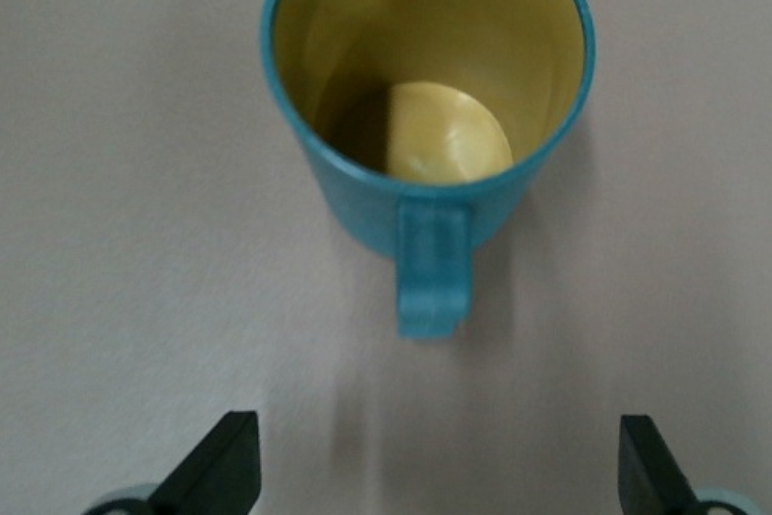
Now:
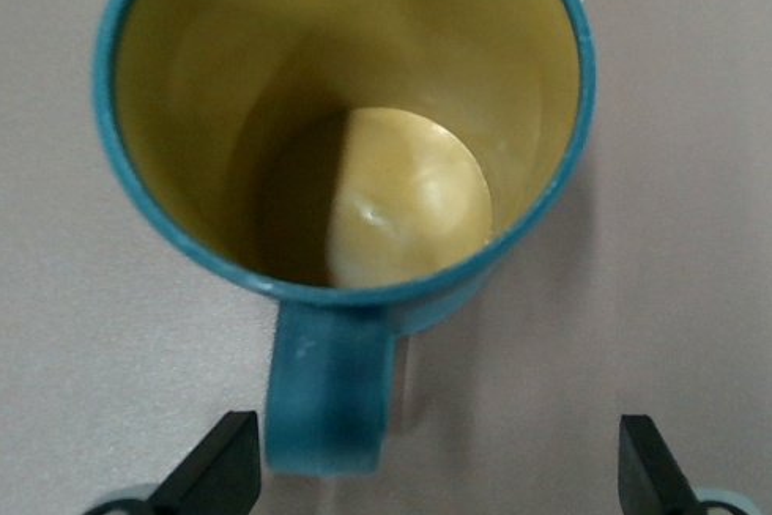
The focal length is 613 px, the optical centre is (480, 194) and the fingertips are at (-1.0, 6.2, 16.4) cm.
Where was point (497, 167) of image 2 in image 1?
[514, 124]
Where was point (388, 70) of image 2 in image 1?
[424, 49]
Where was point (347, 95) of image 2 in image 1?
[389, 74]
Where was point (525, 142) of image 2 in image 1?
[538, 104]
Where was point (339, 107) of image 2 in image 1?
[383, 84]
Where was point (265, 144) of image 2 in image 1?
[333, 113]
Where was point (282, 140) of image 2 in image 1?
[343, 111]
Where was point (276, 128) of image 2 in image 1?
[340, 100]
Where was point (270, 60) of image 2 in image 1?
[343, 45]
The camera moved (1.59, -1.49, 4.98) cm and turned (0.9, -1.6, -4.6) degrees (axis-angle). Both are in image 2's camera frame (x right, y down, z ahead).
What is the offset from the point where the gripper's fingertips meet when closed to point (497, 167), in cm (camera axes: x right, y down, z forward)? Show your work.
Match in image 1: (514, 124)
Lens distortion: small
Without the rotation = (514, 124) rotated by (-0.9, 1.6, 4.6) degrees = (536, 137)
Disparity in x = 536 − 497 = 39 px
Pixels from centre = 536 − 480 = 56 px
Depth = (focal length × move right − pixels from centre × move ahead) / disparity = (613 × 1.59 − 56 × 4.98) / 39 = (974.67 − 278.88) / 39 = 695.79 / 39 = 17.8 cm
Right of the camera = (x − centre x) × depth / focal length = (497 − 480) × 17.8 / 613 = 0.5 cm
Down from the camera = (y − centre y) × depth / focal length = (167 − 194) × 17.8 / 613 = -0.8 cm
From the fingertips = (right, down, depth) − fingertips = (0.5, -0.8, 17.8) − (-1.0, 6.2, 16.4) = (1.5, -7.0, 1.4) cm
Would closing now pinch that exact spot? no
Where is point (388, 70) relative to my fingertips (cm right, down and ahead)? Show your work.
Match in image 1: (424, 49)
Lens distortion: small
Without the rotation = (424, 49) rotated by (-0.9, 1.6, 4.6) degrees = (453, 56)
Disparity in x = 453 − 388 = 65 px
Pixels from centre = 453 − 480 = -27 px
Depth = (focal length × move right − pixels from centre × move ahead) / disparity = (613 × 1.59 − (-27) × 4.98) / 65 = (974.67 − (-134.46)) / 65 = 1109.13 / 65 = 17.1 cm
Right of the camera = (x − centre x) × depth / focal length = (388 − 480) × 17.1 / 613 = -2.6 cm
Down from the camera = (y − centre y) × depth / focal length = (70 − 194) × 17.1 / 613 = -3.5 cm
From the fingertips = (right, down, depth) − fingertips = (-2.6, -3.5, 17.1) − (-1.0, 6.2, 16.4) = (-1.6, -9.7, 0.7) cm
Would closing now pinch that exact spot? no
